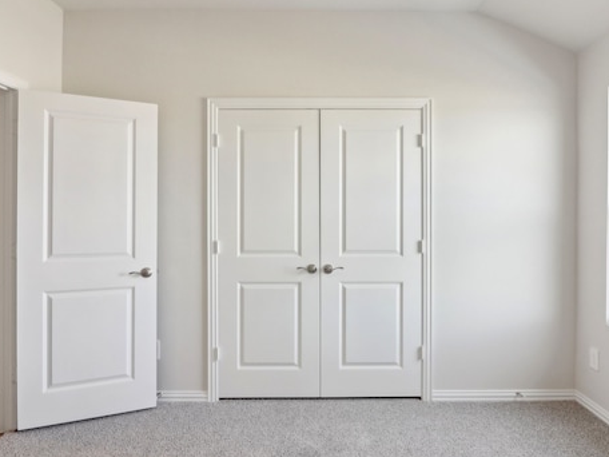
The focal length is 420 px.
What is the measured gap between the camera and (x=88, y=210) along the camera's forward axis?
268 centimetres

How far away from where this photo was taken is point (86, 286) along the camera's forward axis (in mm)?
2668

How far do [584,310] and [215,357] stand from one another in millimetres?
2488

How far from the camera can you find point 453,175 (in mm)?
2780

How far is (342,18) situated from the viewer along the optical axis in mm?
2848

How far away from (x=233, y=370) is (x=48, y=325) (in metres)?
1.13

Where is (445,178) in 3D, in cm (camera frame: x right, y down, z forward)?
(96, -34, 278)

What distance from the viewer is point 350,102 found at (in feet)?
9.19

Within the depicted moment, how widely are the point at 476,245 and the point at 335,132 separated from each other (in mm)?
1218

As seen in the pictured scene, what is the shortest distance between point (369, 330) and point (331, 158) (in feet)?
3.92

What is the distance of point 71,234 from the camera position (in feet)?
8.68

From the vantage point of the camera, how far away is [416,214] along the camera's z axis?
279 centimetres

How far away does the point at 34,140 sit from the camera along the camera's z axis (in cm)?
258

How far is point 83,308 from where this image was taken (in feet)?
8.75

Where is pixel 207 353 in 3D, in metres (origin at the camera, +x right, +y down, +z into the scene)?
(-0.65, 0.85, 2.89)

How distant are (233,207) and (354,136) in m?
0.95

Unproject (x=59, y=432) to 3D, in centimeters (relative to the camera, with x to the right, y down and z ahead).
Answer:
(-140, 118, 253)

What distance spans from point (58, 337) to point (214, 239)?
3.50 ft
